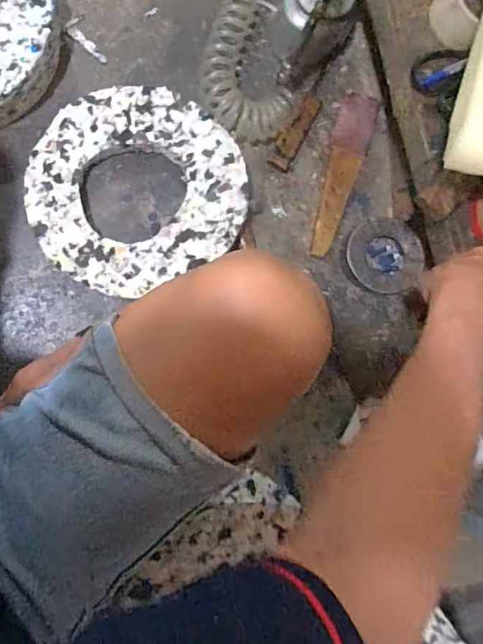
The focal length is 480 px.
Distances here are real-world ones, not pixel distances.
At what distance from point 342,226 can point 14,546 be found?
0.598m

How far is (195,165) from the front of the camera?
672mm

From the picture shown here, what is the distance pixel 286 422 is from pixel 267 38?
596mm

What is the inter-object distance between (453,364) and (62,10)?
0.742 meters

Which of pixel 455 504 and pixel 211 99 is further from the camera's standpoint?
pixel 211 99

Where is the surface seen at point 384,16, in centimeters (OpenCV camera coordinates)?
(18.3, -40.1, 61.9)

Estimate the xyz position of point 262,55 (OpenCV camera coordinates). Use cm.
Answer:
(3.3, -43.5, 74.4)

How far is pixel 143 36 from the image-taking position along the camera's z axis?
2.356 feet

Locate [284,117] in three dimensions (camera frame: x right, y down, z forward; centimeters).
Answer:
(6.1, -30.9, 70.9)

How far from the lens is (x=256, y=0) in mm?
739

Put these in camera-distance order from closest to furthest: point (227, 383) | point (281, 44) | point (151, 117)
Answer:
point (227, 383) < point (151, 117) < point (281, 44)

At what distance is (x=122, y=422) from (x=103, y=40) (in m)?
0.675

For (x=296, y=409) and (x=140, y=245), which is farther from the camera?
(x=296, y=409)

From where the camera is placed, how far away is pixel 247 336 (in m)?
0.289

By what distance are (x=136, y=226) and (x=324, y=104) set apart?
36.1 centimetres

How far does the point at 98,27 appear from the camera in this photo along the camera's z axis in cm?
70.0

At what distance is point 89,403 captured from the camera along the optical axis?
330 millimetres

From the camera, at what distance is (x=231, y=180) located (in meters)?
0.675

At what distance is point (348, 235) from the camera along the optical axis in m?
0.756

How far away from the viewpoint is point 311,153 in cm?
76.0

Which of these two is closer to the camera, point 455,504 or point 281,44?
point 455,504

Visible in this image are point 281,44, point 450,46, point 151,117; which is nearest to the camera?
point 450,46

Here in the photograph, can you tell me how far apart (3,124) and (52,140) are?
10.2 centimetres
